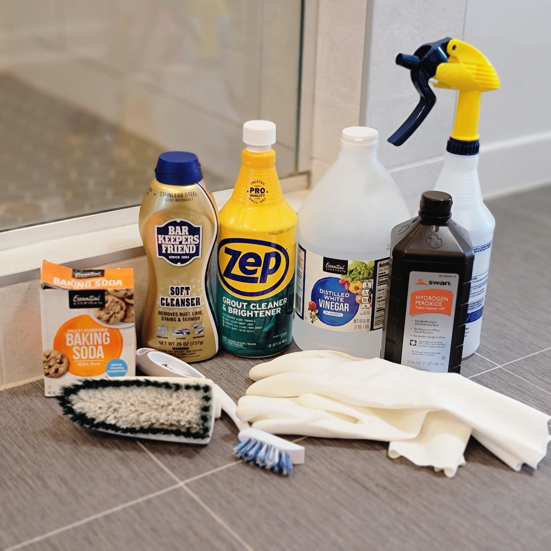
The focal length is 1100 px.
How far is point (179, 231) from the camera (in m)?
1.126
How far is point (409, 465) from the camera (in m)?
1.040
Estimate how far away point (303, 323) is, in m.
1.212
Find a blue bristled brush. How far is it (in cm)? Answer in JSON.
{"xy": [248, 436], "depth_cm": 104.5}
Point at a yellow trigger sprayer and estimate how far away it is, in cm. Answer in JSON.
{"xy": [459, 150], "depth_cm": 112.8}
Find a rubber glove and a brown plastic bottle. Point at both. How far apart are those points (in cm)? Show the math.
Rubber glove: pixel (364, 424), depth ≈ 106.6 cm
Brown plastic bottle: pixel (427, 289), depth ≈ 109.2 cm
Gap in the image plane ≈ 14.6 cm
Depth gap = 109.2 - 106.6 = 2.6 cm
Total distance = sqrt(gap in the image plane^2 + depth gap^2) = sqrt(14.6^2 + 2.6^2) = 14.8 cm
